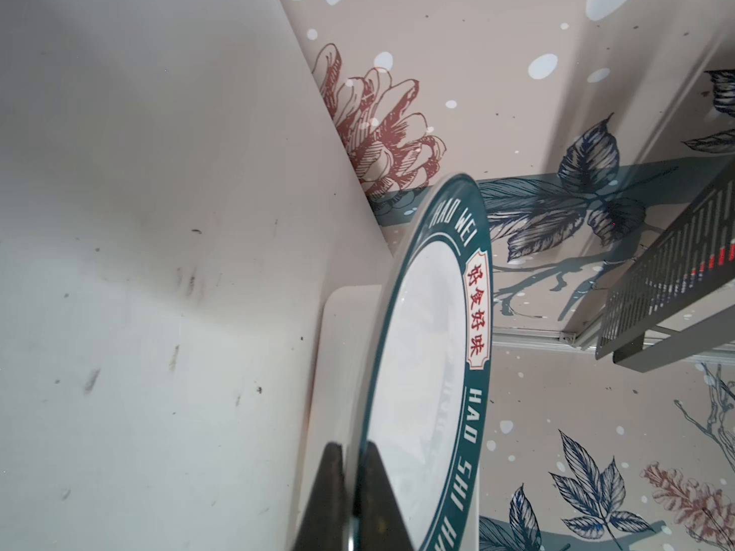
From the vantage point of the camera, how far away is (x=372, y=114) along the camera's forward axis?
366 mm

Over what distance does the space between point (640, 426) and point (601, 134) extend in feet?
2.563

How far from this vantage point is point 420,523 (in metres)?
0.191

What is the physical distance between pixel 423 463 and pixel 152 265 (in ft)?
0.566

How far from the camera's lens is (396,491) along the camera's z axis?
169 mm

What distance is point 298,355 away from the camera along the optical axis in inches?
11.53

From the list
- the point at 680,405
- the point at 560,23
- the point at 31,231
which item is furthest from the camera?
the point at 680,405

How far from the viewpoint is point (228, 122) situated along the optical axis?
200mm

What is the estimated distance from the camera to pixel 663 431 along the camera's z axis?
0.838 m

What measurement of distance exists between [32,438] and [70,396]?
1.5 cm

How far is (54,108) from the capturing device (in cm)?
11.2

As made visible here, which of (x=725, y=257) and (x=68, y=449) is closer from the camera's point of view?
(x=68, y=449)

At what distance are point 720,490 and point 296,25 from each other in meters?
1.127

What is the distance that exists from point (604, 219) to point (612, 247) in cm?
9.2

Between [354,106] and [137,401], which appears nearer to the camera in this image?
[137,401]

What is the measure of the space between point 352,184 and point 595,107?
259 millimetres

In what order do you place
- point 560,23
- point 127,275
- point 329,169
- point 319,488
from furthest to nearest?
point 329,169 > point 560,23 > point 127,275 > point 319,488

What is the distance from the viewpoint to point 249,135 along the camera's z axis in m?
0.219

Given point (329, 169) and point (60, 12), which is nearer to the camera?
point (60, 12)

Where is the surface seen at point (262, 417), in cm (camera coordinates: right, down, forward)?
(-7.6, 9.5, 24.3)

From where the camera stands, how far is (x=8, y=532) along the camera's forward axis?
0.106 m

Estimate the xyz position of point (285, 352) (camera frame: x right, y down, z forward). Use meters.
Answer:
(-0.067, 0.057, 0.274)

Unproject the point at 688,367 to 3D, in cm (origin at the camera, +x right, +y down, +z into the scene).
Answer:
(77.5, 20.7, 87.7)
